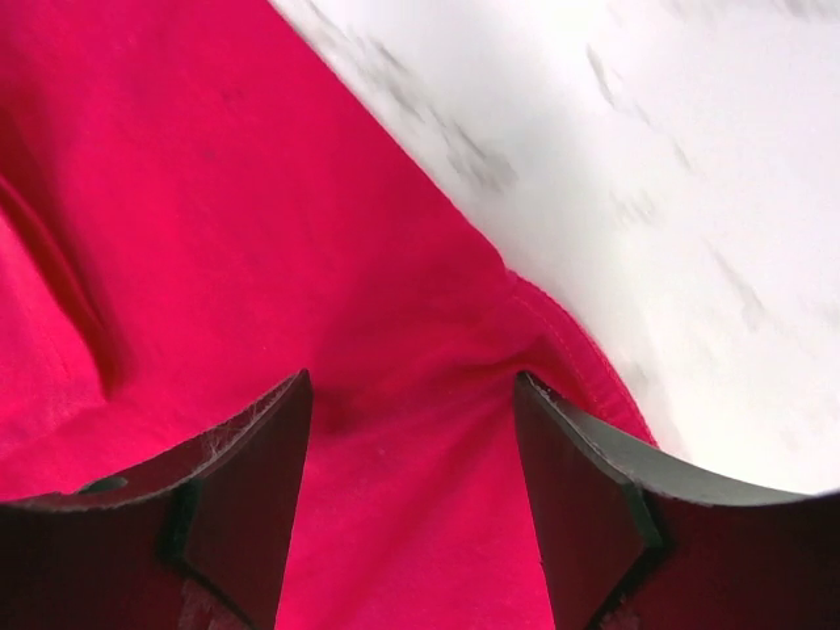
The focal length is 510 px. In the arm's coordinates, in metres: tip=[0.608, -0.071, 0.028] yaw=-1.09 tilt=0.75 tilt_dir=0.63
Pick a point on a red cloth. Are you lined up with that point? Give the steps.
Red cloth: pixel (217, 230)
Going straight down, the gripper lands at: (413, 384)
Gap right in the image ≈ -0.060 m
Gap up in the image ≈ 0.046 m
Image right, in the arm's axes = (cos(yaw), sin(yaw)) = (cos(-1.09), sin(-1.09)) = (0.462, -0.887)
Image up, in the arm's axes = (-sin(yaw), cos(yaw)) = (0.887, 0.462)
Move = gap right × image right + gap up × image up = -0.060 × (0.462, -0.887) + 0.046 × (0.887, 0.462) = (0.013, 0.074) m
New position = tip + move = (0.608, -0.071) + (0.013, 0.074) = (0.621, 0.003) m
Length of the move = √(0.013² + 0.074²) = 0.075 m
Lined up (within 0.02 m)? 0.075 ≥ 0.02, so no
